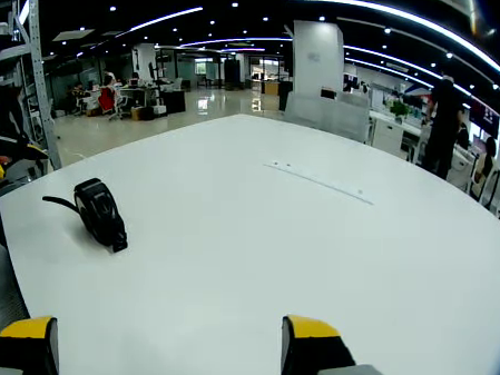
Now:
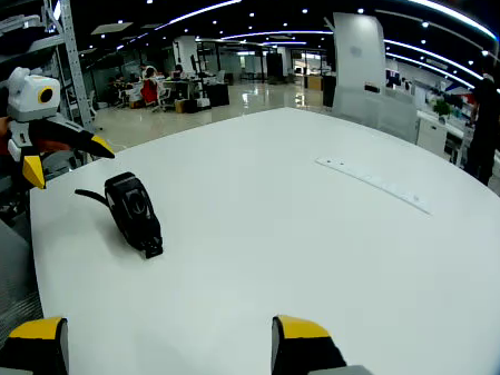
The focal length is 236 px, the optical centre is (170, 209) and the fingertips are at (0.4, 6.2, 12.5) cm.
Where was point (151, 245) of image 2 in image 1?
[117, 240]
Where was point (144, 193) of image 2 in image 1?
[109, 195]
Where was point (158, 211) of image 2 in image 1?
[122, 212]
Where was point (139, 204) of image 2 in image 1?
[106, 205]
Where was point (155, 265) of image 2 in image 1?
[122, 262]
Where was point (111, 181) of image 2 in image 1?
[80, 187]
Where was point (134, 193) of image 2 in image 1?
[101, 195]
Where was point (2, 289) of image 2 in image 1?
out of view
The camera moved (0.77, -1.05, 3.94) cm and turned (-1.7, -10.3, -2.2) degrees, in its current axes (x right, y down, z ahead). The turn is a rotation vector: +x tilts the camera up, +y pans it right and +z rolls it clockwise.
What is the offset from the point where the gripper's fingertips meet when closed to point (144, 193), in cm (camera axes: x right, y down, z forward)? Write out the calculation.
Match in image 1: (109, 195)
Lens distortion: too large to triangulate
Estimated depth ≈ 29.2 cm
Right of the camera = (x − centre x) × depth ÷ focal length = (144 − 170) × 29.2 ÷ 236 = -3.2 cm
Down from the camera = (y − centre y) × depth ÷ focal length = (193 − 209) × 29.2 ÷ 236 = -2.0 cm
From the fingertips = (right, down, depth) − fingertips = (-3.2, -2.0, 29.2) − (0.4, 6.2, 12.5) = (-3.6, -8.2, 16.7) cm
Would closing now pinch that exact spot? no
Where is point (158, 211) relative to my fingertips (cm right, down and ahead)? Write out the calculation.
Match in image 1: (122, 212)
Lens distortion: small
Without the rotation = (122, 212) rotated by (1.7, 10.3, 2.2) degrees = (165, 204)
Shift in x = 165 − 158 = 7 px, too small to triangulate
Estimated depth ≈ 37.5 cm
Right of the camera = (x − centre x) × depth ÷ focal length = (158 − 170) × 37.5 ÷ 236 = -1.9 cm
Down from the camera = (y − centre y) × depth ÷ focal length = (211 − 209) × 37.5 ÷ 236 = 0.3 cm
From the fingertips = (right, down, depth) − fingertips = (-1.9, 0.3, 37.5) − (0.4, 6.2, 12.5) = (-2.3, -5.9, 25.0) cm
Would closing now pinch that exact spot? no
